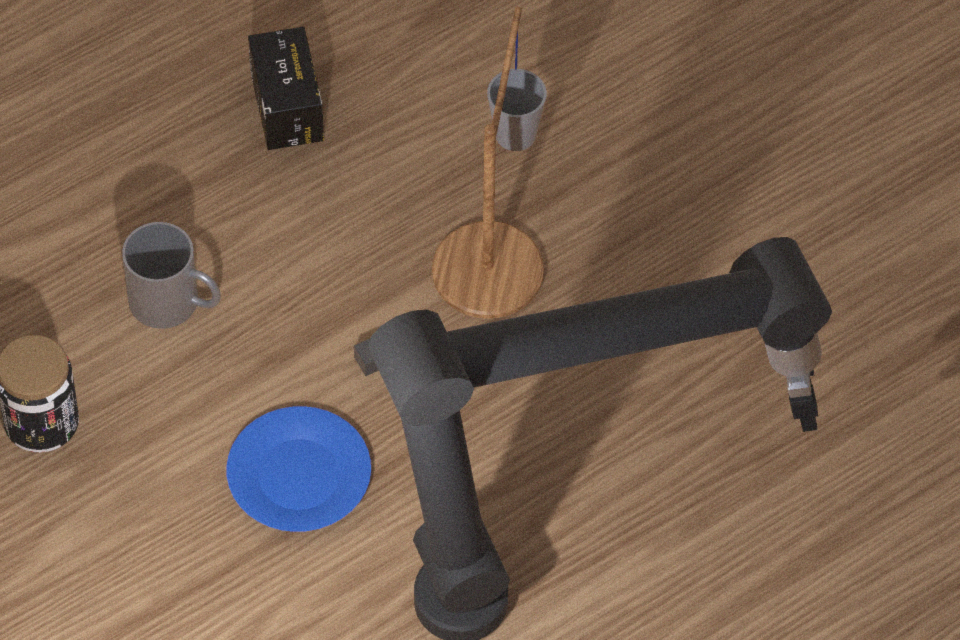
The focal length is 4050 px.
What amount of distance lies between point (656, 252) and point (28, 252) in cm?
75.0

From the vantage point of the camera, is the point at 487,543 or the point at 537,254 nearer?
the point at 487,543

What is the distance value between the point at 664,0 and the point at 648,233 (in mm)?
348

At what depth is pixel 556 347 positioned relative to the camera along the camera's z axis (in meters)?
4.164

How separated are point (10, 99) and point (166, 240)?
331mm

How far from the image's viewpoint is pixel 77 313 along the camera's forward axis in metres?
4.789

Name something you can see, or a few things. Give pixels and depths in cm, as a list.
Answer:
- cup (518, 108): 479.4 cm
- mug (163, 276): 481.2 cm

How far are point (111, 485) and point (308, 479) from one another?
0.227 meters

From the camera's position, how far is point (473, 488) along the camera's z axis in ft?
14.237

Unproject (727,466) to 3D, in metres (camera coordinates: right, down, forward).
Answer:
(0.286, 0.170, 4.684)

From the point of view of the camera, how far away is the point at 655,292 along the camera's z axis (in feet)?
13.926

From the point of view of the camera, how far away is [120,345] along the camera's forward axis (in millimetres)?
4766

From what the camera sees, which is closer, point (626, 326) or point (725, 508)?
point (626, 326)

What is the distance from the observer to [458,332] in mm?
4130

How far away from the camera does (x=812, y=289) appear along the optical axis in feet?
14.102

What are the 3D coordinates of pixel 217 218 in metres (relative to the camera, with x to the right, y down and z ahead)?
(-0.315, -0.122, 4.862)

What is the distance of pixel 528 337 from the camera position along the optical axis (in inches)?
163.37
